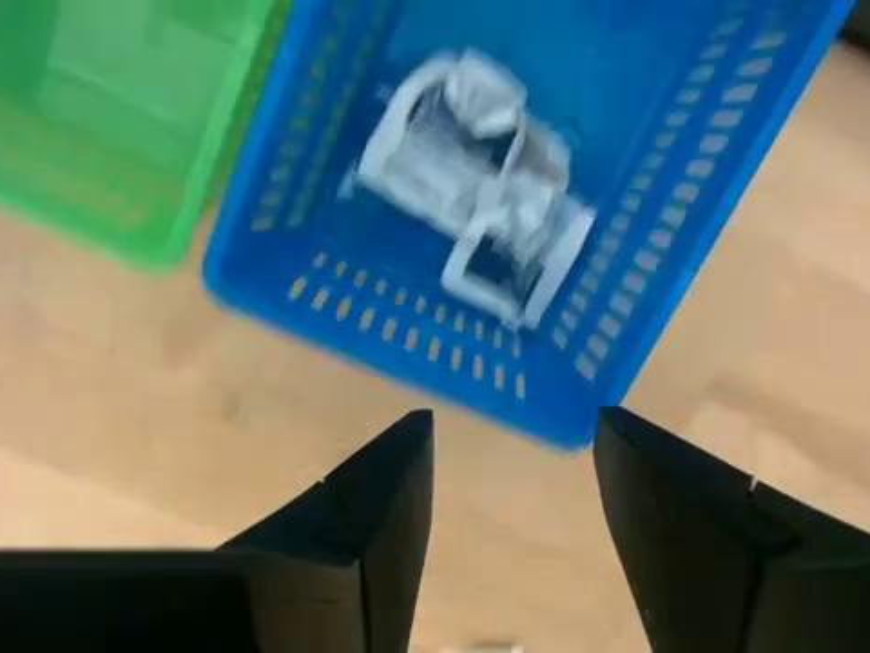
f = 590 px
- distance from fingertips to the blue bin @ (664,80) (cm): 13.4
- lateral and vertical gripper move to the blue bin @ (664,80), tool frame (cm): right 5.5 / up 6.5
